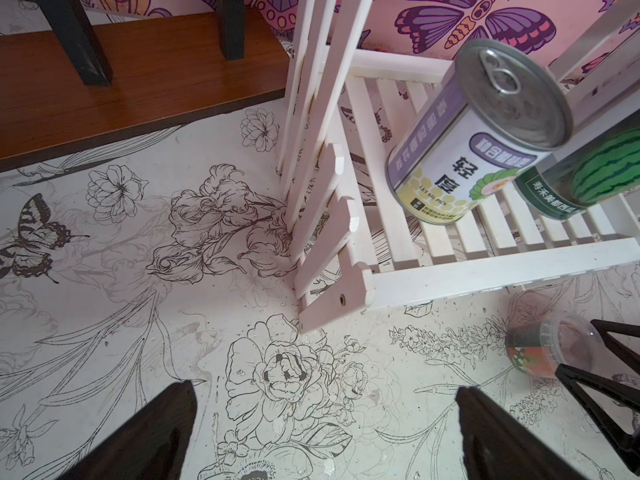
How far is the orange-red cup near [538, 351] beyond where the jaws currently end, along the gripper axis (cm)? 15.5 cm
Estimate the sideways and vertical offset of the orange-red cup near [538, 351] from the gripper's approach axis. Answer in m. 0.230 m right and 0.146 m down
